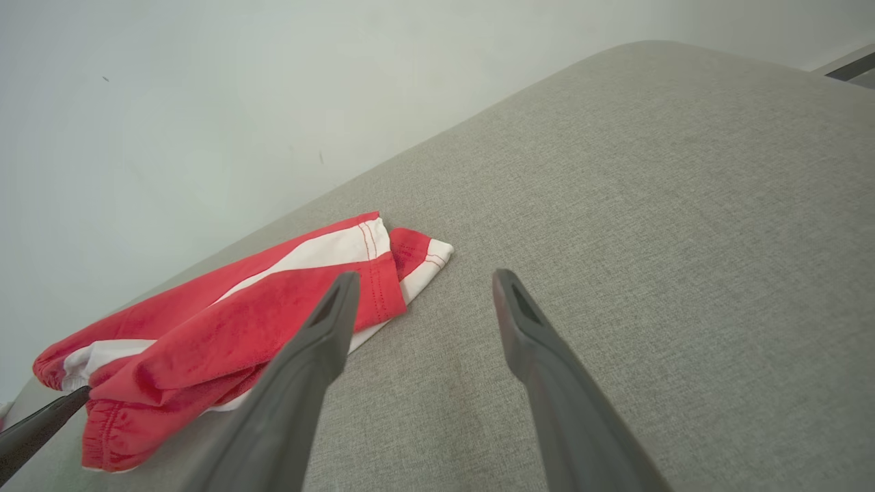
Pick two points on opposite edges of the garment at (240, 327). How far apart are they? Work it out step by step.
Real span ≈ 23.5 cm
Edge pixels: (87, 409), (420, 233)
Span in the image = √((420 − 87)² + (409 − 233)²) = 377 px
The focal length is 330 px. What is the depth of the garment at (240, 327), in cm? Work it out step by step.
Depth = focal length × real span / span in the image = 330 × 23.5 / 377 = 20.6 cm
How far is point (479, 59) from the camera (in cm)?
51.6
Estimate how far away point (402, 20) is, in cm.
47.2
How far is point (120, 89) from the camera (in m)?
0.466
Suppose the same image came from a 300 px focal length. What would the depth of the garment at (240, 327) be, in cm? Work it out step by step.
Depth = focal length × real span / span in the image = 300 × 23.5 / 377 = 18.7 cm
